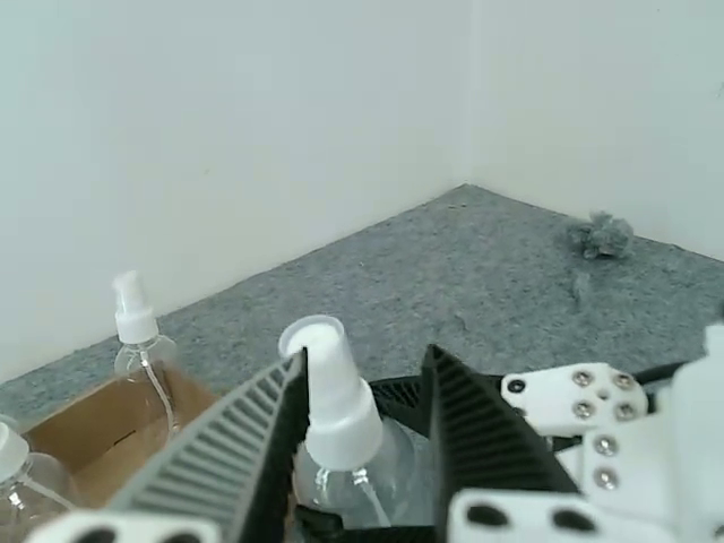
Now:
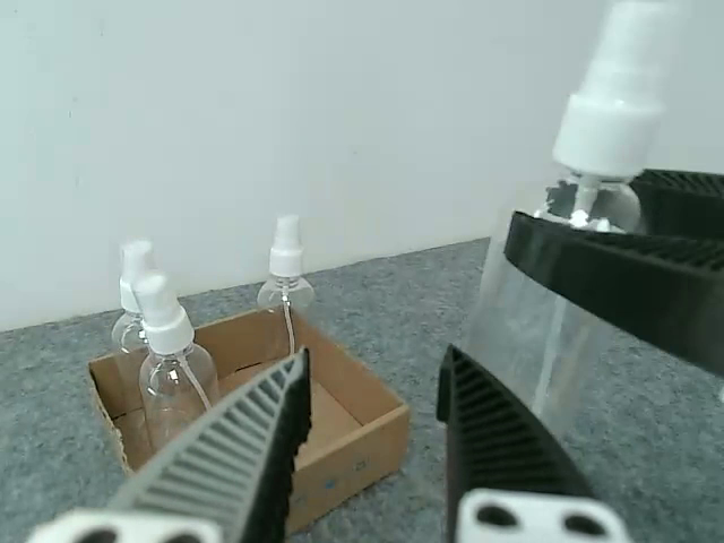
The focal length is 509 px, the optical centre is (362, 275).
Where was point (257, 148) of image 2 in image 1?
[88, 190]
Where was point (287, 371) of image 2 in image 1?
on the gripper
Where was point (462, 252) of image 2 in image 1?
[342, 250]
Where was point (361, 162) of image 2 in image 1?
[214, 181]
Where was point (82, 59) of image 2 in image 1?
out of view
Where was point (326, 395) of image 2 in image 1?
hidden
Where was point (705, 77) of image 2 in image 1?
[535, 39]
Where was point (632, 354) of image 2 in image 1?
[513, 323]
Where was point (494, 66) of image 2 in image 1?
[333, 58]
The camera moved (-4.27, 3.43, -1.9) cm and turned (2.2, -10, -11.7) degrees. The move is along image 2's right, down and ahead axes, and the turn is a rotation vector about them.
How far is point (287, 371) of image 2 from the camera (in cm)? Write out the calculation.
Same point in image 1: it moves with the camera, so can't triangulate
Depth by eye ~ 12.0 cm
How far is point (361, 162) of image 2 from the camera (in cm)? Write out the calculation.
Same point in image 1: (214, 181)
Lens distortion: small
With the camera's turn undone = (214, 181) rotated by (-2.2, 10, 11.7) degrees = (326, 185)
Shift in x = 326 - 361 = -35 px
Pixels from centre = 326 - 362 = -36 px
Depth = (focal length * move right - pixels from centre * move ahead) / shift = (509 * (-4.27) - (-36) * (-1.9)) / (-35) = (-2173.43 - 68.4) / (-35) = -2241.83 / (-35) = 64.1 cm
